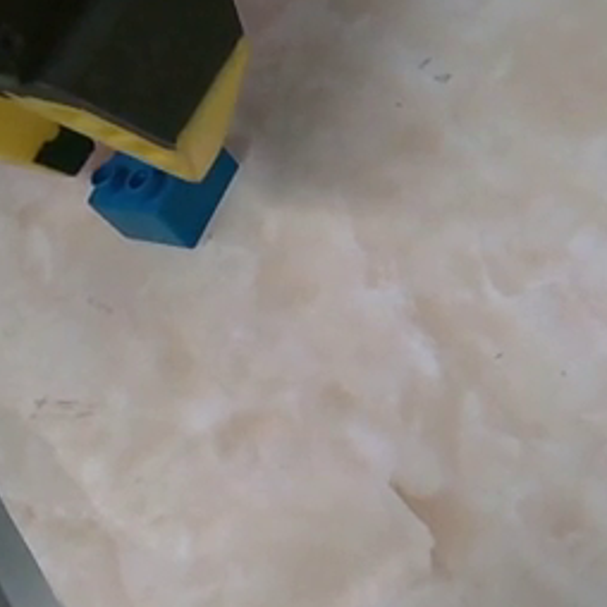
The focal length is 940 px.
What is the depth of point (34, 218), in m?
0.328
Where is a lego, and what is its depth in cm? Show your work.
Position in the image: (151, 206)
Opposite edges: (92, 204), (221, 198)
Apparent size = √((221 − 92)² + (204 − 198)²) = 129 px
True size ≈ 3.8 cm
Distance from the camera = focal length × true size / apparent size = 940 × 3.8 / 129 = 27.7 cm
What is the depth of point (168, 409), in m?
0.258
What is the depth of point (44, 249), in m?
0.317
